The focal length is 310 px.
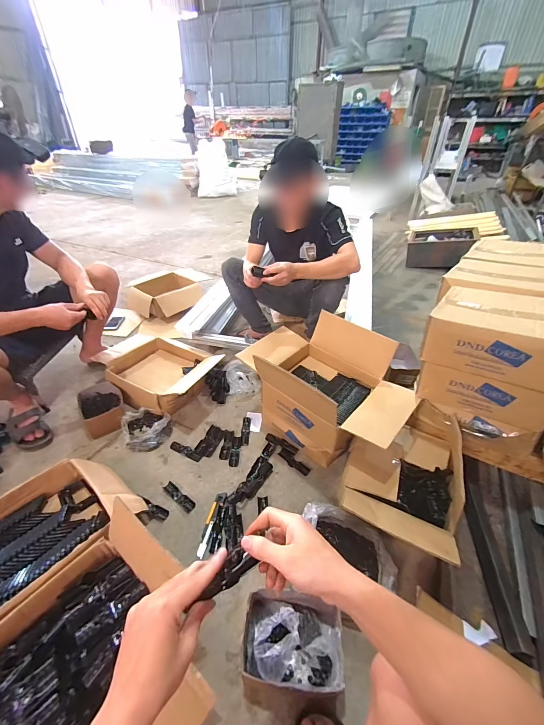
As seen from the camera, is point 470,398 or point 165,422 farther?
point 165,422

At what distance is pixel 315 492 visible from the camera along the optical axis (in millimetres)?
968

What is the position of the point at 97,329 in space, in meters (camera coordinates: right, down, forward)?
(-0.803, -0.152, 1.409)

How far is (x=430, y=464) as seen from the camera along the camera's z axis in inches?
36.41

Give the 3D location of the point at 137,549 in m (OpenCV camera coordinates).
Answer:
(-0.290, 0.402, 0.662)

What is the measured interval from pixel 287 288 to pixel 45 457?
45.53 inches

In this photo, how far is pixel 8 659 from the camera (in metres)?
0.619

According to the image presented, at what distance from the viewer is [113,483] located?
0.924m

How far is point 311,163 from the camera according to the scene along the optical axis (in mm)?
1122

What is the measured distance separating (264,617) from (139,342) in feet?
3.763

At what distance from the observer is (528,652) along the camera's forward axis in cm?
65.2

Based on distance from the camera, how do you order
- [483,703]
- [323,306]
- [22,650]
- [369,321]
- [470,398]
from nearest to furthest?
[483,703]
[22,650]
[470,398]
[323,306]
[369,321]

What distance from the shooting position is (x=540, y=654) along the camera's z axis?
66.8 cm

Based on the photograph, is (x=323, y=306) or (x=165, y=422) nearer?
(x=165, y=422)

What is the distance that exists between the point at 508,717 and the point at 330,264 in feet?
3.535

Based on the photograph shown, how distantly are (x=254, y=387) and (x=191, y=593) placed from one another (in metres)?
1.041

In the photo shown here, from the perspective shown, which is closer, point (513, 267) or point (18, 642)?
point (18, 642)

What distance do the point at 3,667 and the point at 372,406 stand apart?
102.0cm

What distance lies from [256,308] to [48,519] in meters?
1.122

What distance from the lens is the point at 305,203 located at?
1230mm

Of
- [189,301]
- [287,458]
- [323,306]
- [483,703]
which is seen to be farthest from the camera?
[189,301]

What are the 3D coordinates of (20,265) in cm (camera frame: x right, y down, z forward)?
(-94.3, -36.6, 115.3)

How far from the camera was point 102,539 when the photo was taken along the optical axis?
0.752 metres
